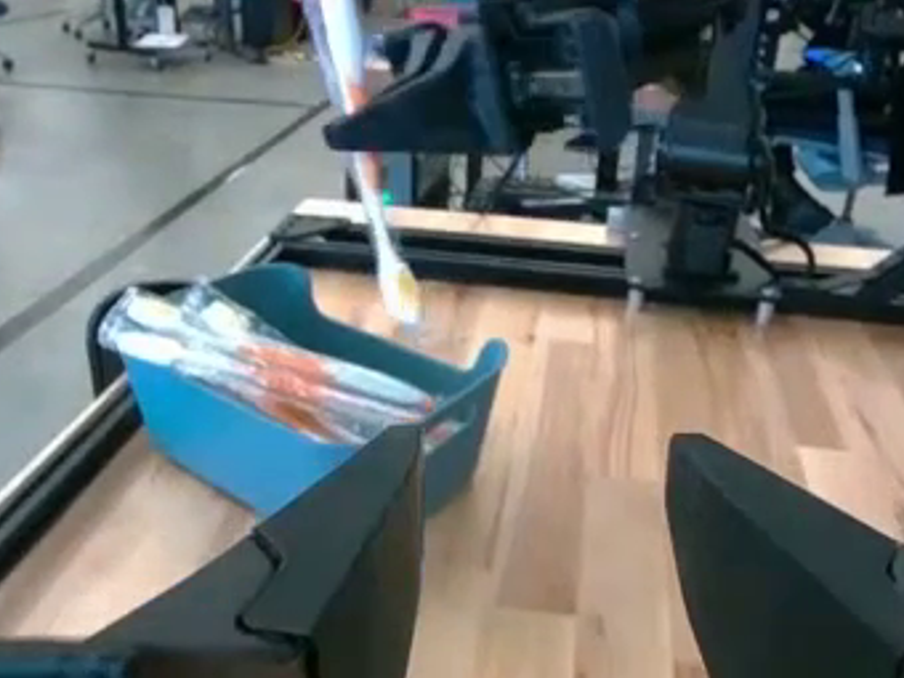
What's the distance to the teal bin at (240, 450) from the camera position? Answer: 44.0 cm
State whether the teal bin appears left or right of the gripper. Answer: left
